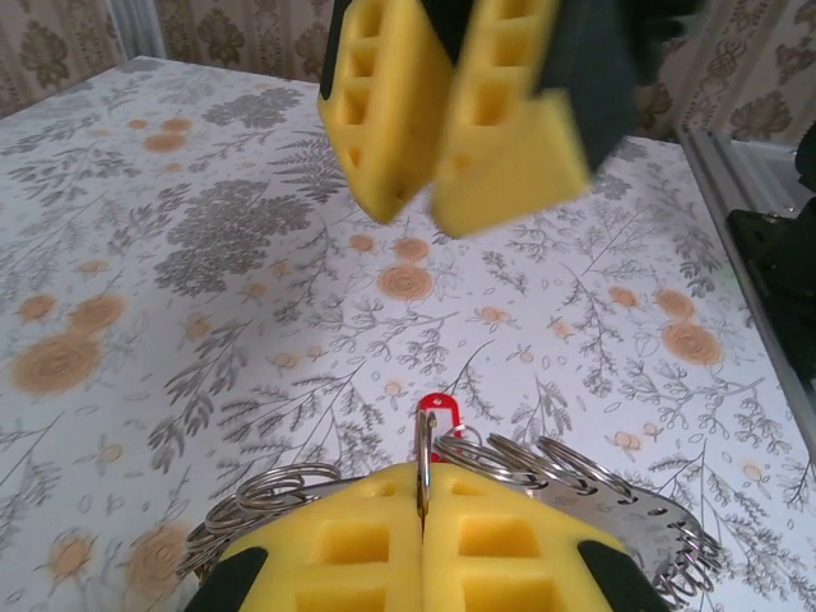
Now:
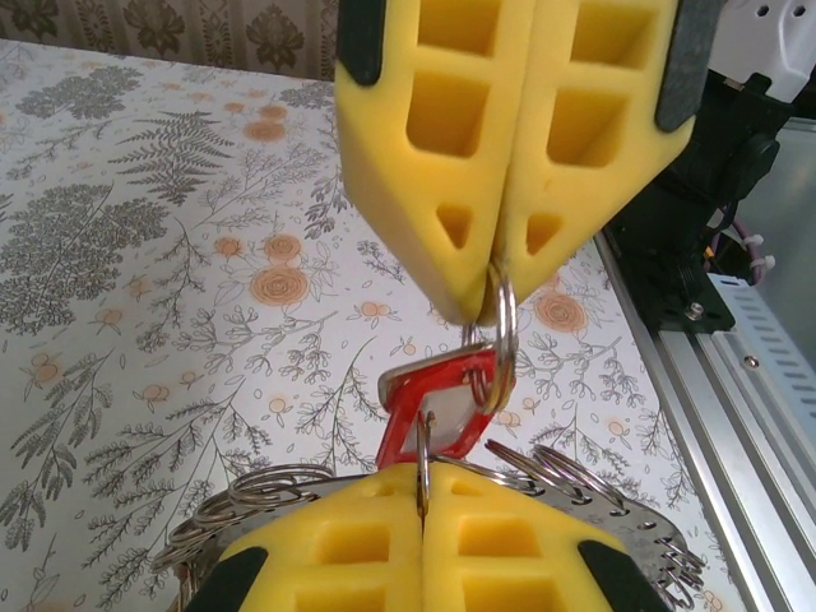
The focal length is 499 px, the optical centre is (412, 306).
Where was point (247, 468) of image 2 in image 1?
[358, 442]
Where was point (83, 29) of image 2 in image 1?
[260, 58]
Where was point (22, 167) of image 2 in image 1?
[200, 163]
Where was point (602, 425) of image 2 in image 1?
[735, 466]
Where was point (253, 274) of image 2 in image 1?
[381, 269]
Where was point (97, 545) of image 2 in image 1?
[222, 482]
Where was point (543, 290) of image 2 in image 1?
[674, 318]
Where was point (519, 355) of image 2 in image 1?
[643, 379]
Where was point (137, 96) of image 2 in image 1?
[297, 112]
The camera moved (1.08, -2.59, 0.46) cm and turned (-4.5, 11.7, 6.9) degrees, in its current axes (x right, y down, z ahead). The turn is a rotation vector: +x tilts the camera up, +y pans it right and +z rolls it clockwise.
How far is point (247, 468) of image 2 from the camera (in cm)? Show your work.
In image 1: (358, 442)
Lens distortion: small
Without the rotation = (358, 442) rotated by (4.5, -11.7, -6.9) degrees = (268, 417)
Parallax in y = 417 − 468 = -51 px
Pixels from centre = 417 − 306 = 111 px
Depth = (focal length × move down − pixels from centre × move ahead) ÷ parallax = (499 × (-2.59) − 111 × 0.46) ÷ (-51) = (-1292.41 − 51.06) ÷ (-51) = -1343.47 ÷ (-51) = 26.3 cm
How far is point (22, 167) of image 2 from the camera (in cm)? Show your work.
In image 1: (200, 163)
Lens distortion: small
Without the rotation = (200, 163) rotated by (4.5, -11.7, -6.9) degrees = (37, 136)
Parallax in y = 136 − 167 = -31 px
Pixels from centre = 136 − 306 = -170 px
Depth = (focal length × move down − pixels from centre × move ahead) ÷ parallax = (499 × (-2.59) − (-170) × 0.46) ÷ (-31) = (-1292.41 − (-78.2)) ÷ (-31) = -1214.21 ÷ (-31) = 39.2 cm
